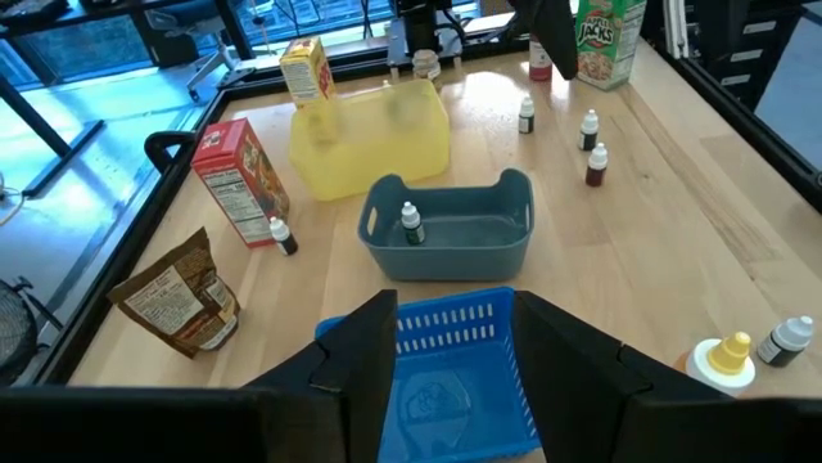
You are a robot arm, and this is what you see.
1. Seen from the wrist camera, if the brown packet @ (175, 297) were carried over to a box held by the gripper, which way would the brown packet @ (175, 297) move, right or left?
right
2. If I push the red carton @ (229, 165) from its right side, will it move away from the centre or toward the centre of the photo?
away from the centre
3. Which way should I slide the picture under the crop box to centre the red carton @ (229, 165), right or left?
right
